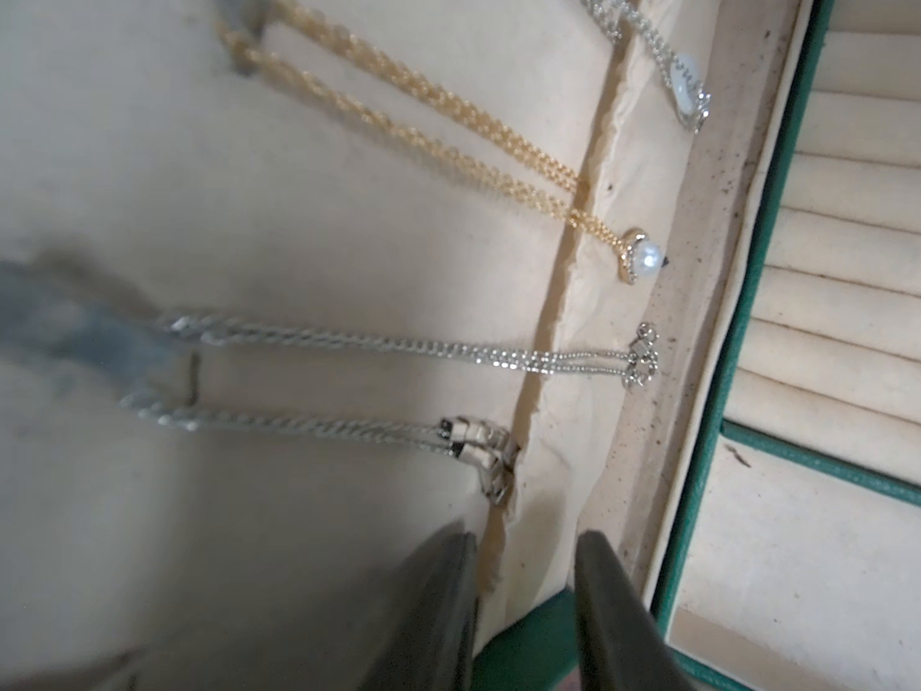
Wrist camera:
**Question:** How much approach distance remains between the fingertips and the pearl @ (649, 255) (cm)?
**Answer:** 5.9

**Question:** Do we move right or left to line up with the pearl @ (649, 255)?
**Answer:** right

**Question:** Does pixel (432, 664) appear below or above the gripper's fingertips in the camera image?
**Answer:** below

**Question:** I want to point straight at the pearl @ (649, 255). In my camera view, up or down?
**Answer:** up

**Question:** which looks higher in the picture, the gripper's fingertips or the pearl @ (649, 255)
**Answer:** the pearl @ (649, 255)

